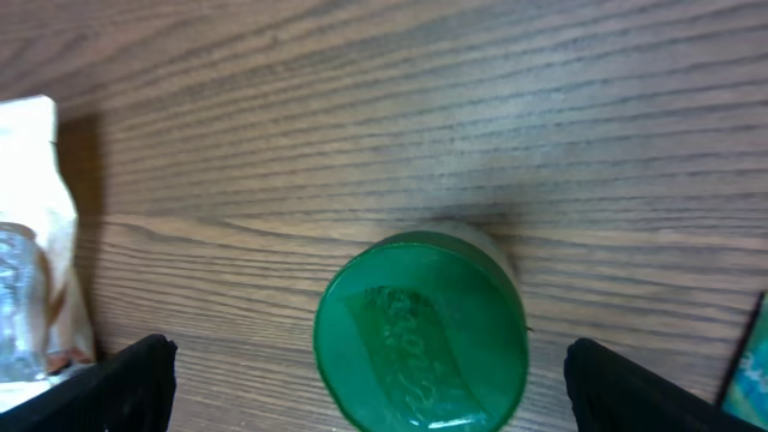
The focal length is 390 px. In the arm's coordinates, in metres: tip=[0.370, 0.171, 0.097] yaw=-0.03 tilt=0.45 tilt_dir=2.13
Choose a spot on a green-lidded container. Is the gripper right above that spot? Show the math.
Green-lidded container: at (423, 337)
Where the gripper would land: (399, 327)
Offset right in the picture ≈ 0.008 m
Offset up in the picture ≈ -0.002 m
Picture right, in the arm's axes = (cos(yaw), sin(yaw)) = (cos(-0.03), sin(-0.03)) = (1.000, -0.030)
Picture up, in the arm's axes = (-sin(yaw), cos(yaw)) = (0.030, 1.000)
Move = offset right × picture right + offset up × picture up = 0.008 × (1.000, -0.030) + (-0.002) × (0.030, 1.000) = (0.008, -0.002) m
Goal = tip + move = (0.370, 0.171) + (0.008, -0.002) = (0.378, 0.169) m
Length of the move = √(0.008² + (-0.002)²) = 0.008 m
Lined up (within 0.02 m)? 0.008 < 0.02, so yes
